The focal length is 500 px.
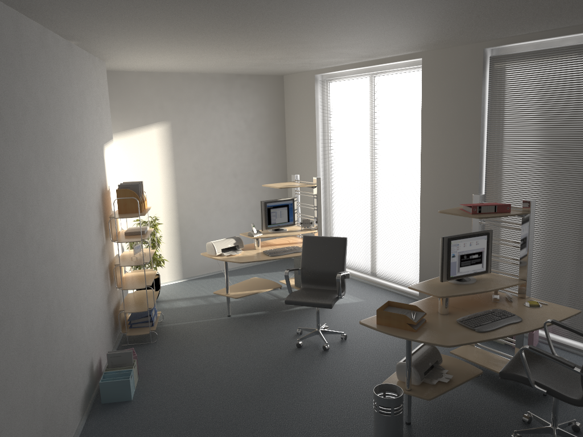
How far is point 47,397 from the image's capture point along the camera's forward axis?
3253mm

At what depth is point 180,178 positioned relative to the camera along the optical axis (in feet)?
23.8

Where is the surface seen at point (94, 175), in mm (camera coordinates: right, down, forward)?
(-1901, -415, 4880)

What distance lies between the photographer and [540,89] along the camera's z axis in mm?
4815

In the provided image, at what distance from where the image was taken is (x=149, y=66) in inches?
244

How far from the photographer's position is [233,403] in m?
4.15

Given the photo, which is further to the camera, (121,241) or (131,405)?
(121,241)

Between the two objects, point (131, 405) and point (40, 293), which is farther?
point (131, 405)

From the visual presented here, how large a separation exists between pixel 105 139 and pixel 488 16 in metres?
3.93

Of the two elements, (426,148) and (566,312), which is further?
(426,148)

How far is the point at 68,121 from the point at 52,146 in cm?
52

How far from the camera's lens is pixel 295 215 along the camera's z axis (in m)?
6.52

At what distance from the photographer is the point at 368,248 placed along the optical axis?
23.3ft

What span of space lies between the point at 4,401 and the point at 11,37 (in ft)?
6.84

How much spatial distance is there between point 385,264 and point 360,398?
2912 mm

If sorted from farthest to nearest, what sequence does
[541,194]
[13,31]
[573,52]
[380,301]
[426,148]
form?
1. [380,301]
2. [426,148]
3. [541,194]
4. [573,52]
5. [13,31]

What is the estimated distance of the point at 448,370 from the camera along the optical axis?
399 cm

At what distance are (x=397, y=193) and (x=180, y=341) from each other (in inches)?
127

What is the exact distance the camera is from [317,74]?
7352 millimetres

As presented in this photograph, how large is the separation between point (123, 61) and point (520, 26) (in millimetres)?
4095

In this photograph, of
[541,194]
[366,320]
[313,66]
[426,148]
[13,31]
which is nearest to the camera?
[13,31]

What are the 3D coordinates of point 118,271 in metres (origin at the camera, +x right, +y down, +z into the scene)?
(-1.84, 0.56, 5.36)

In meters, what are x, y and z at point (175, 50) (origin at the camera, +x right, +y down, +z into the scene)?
(-1.16, -1.67, 5.02)
